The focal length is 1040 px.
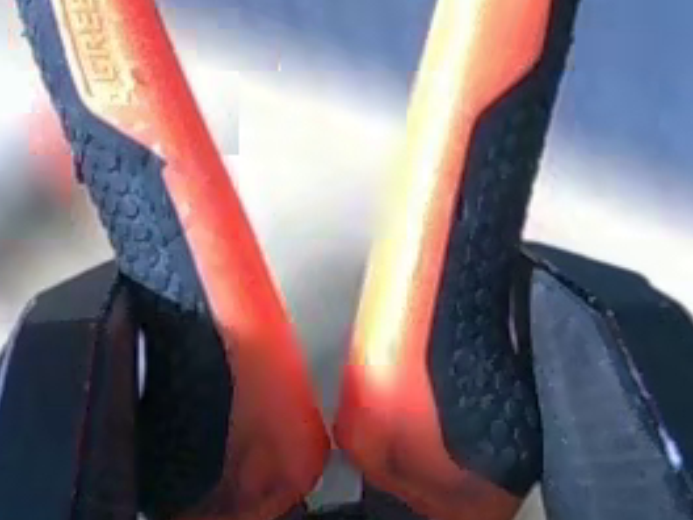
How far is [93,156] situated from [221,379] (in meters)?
0.022

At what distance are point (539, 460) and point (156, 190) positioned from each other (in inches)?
1.53

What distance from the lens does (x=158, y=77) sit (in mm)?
87

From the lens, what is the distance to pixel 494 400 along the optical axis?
87mm

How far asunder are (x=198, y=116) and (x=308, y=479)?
32 millimetres

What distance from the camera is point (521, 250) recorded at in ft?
0.309

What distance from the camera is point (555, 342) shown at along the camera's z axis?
8.8cm

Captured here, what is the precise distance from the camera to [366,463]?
3.47 inches

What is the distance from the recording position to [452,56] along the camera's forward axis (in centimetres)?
8.8

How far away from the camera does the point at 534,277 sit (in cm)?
9.1

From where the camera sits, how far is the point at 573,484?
0.085 m

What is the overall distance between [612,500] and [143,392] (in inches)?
1.47

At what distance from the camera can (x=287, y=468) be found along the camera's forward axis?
0.284 feet

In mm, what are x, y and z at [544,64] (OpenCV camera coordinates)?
(17, -17, 89)

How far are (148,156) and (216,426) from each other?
23 millimetres

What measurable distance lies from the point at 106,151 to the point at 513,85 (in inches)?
1.35

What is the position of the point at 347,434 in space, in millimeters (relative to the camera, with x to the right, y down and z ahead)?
(0, 15, 88)

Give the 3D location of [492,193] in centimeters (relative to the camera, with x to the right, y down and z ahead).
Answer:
(1.2, -0.6, 8.7)
